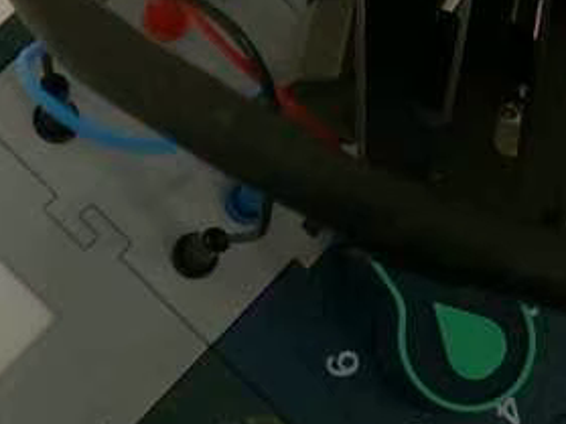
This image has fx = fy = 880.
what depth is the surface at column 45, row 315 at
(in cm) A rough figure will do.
The distance from the camera to the surface at column 45, row 315 is 29 cm.
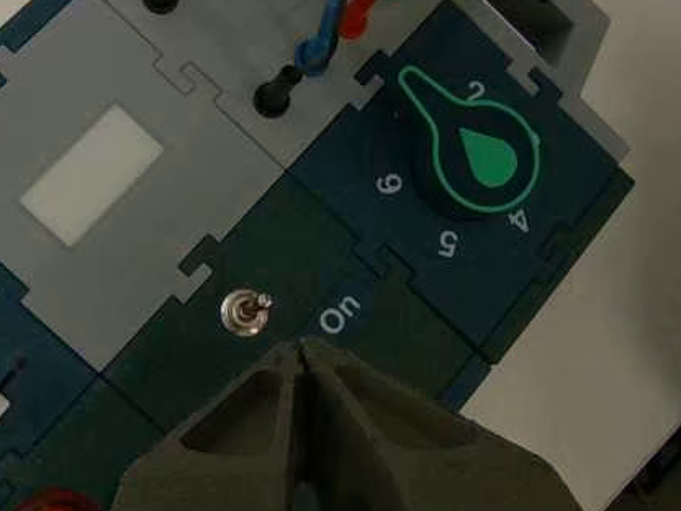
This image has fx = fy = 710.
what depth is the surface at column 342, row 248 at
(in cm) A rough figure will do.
The distance from the camera to the surface at column 342, row 248 is 27 cm.
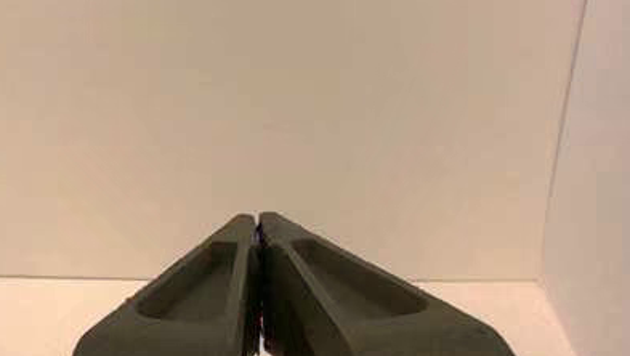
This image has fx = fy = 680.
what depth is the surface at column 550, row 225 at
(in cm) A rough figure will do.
The distance from the camera to the surface at column 550, row 225 is 61 cm.
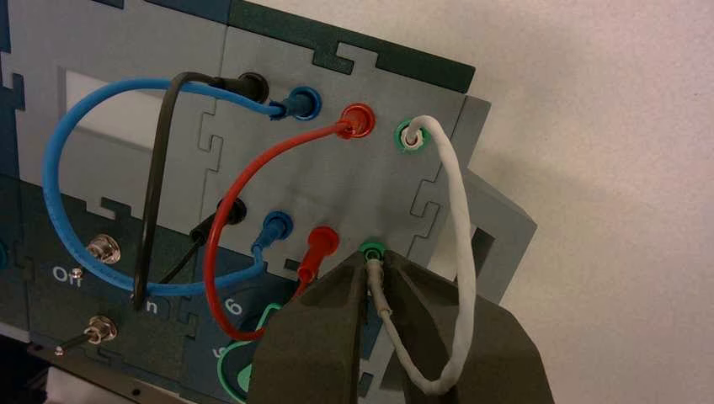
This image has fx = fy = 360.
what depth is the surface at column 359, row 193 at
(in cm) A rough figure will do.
The distance from the camera to the surface at column 359, row 193 is 16 cm.
